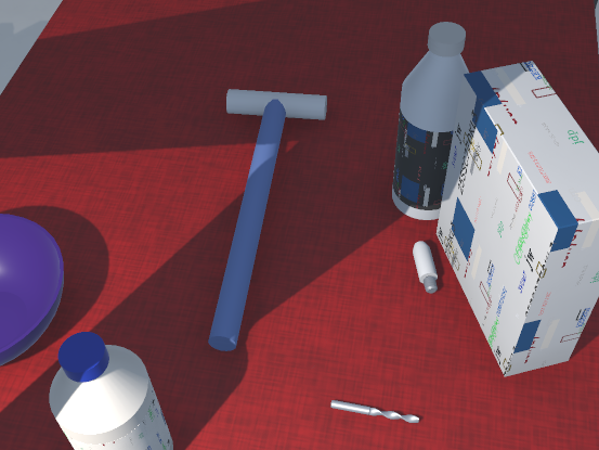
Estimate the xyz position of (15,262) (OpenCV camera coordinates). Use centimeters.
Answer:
(-26.7, 3.6, 72.4)

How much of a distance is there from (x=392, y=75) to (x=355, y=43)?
0.241 ft

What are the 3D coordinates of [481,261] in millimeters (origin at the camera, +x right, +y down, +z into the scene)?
(153, 31, 649)

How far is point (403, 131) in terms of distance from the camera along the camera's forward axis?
2.292 ft

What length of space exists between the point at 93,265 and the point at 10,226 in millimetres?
85

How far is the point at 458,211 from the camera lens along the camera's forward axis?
2.221 feet

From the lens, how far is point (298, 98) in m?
0.85

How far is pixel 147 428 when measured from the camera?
0.55 metres

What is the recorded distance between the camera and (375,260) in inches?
28.96

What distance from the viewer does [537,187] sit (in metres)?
0.52

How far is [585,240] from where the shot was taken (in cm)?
51.9

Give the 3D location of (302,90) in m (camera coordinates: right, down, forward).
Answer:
(0.004, -0.156, 0.895)

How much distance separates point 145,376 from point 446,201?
1.047 ft

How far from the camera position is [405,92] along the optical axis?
2.205 ft

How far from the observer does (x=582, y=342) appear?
67.3 cm

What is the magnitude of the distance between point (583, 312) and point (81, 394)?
37.8 cm
